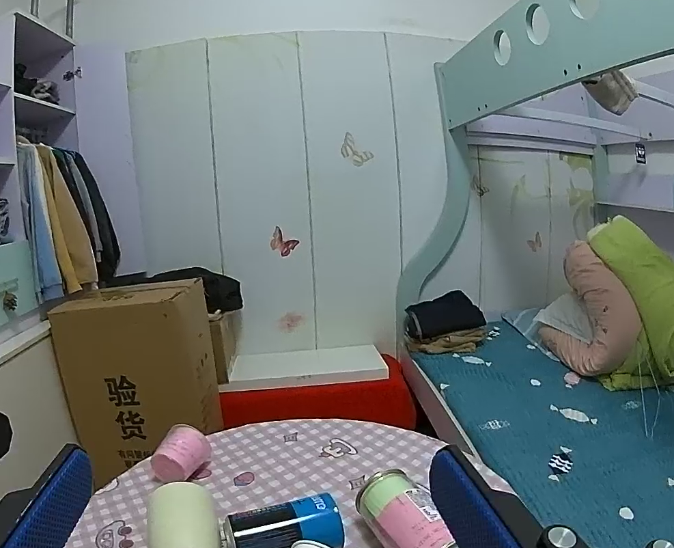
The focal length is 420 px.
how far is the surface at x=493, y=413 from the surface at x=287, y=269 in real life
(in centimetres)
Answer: 103
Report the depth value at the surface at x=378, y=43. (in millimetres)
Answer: 1686
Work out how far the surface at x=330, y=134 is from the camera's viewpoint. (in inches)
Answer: 68
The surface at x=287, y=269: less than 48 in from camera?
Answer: No
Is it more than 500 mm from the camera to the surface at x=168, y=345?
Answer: Yes
